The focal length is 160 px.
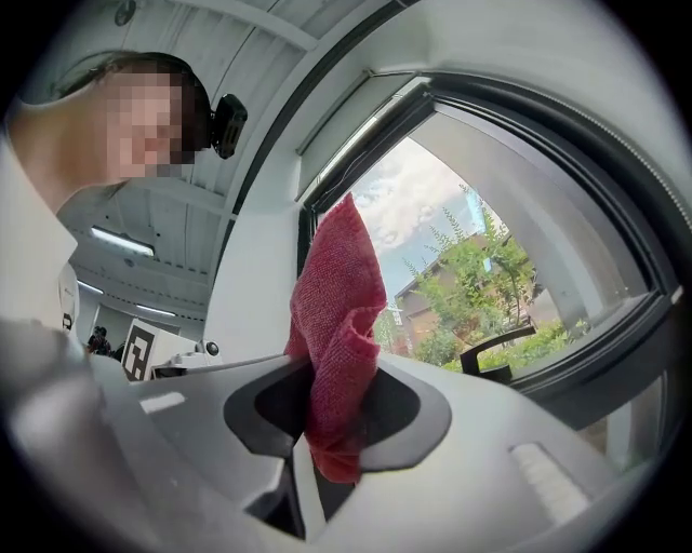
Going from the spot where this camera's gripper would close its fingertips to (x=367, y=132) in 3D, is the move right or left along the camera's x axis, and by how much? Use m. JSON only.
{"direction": "right", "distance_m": 0.086}

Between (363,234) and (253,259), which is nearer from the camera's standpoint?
(363,234)

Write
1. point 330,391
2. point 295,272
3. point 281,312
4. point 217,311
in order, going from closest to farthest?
point 330,391 → point 217,311 → point 281,312 → point 295,272

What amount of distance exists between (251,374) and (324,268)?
6.7 centimetres

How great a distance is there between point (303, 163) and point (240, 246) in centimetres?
81.2

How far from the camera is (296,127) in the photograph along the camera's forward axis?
0.89m

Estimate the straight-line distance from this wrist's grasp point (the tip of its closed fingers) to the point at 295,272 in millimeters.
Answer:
466

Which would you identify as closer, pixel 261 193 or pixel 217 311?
pixel 217 311

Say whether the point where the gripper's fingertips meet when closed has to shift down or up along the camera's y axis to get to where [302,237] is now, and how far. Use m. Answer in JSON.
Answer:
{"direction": "up", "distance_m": 0.201}

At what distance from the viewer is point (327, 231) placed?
0.09 meters

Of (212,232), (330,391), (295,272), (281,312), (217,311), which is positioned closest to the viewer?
(330,391)

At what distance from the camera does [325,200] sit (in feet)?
2.26

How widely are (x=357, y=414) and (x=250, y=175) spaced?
5.969 ft

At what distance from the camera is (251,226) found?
0.50m

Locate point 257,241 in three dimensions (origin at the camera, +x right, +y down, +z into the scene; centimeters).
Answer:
(-28.7, -10.8, 49.4)

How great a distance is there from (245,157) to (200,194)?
2.499 feet

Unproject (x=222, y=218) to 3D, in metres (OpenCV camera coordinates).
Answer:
(-1.383, -0.626, 1.533)

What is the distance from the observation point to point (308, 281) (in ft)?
0.31

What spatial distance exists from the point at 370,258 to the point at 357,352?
5.1 centimetres

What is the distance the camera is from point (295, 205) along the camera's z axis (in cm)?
71.5

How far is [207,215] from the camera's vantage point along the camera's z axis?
5.341 feet

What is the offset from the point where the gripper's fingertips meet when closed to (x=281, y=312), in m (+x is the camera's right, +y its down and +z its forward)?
(-0.174, 0.056, 0.334)

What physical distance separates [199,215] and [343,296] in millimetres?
2491

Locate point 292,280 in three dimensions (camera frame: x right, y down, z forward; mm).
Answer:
(-172, 19, 517)

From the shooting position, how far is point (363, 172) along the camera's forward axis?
624 millimetres

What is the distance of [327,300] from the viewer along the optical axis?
3.54 inches

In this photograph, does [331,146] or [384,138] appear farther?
[331,146]
